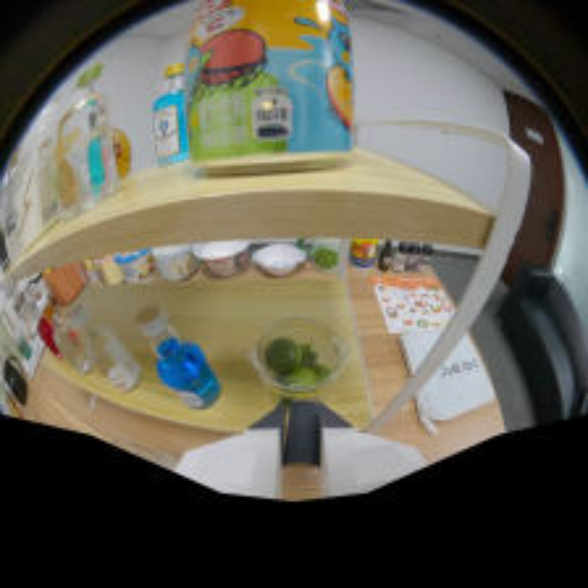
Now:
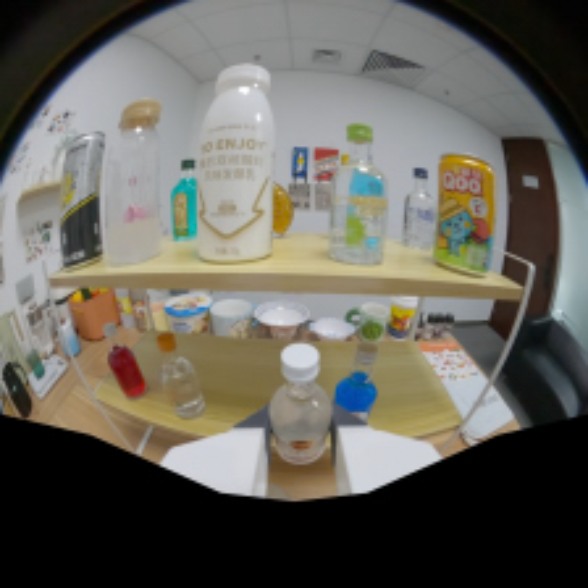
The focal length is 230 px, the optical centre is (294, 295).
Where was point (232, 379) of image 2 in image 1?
[120, 331]
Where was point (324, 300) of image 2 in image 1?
hidden
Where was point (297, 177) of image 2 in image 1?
hidden
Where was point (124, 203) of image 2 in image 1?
out of view
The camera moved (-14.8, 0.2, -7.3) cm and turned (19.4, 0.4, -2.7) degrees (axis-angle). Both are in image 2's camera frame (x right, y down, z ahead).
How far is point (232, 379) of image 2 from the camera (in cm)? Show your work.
Same point in image 1: (120, 331)
Lens distortion: too large to triangulate
Depth by eye ~ 27.3 cm
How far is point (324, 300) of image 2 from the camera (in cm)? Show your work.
Same point in image 1: hidden, so can't triangulate
Depth by eye ~ 212.3 cm
